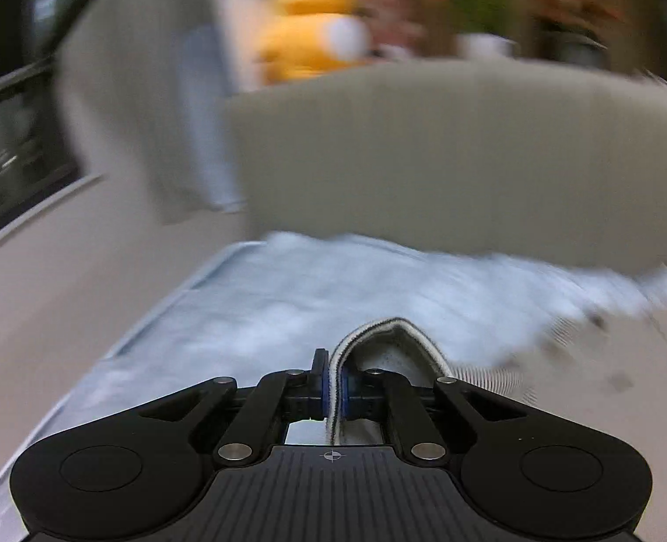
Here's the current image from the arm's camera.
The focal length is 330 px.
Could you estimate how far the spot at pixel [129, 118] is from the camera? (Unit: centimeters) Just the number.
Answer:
99.8
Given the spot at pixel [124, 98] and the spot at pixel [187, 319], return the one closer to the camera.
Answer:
spot at pixel [187, 319]
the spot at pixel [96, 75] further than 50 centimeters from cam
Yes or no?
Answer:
yes
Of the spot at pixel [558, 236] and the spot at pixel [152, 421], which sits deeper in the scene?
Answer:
spot at pixel [558, 236]
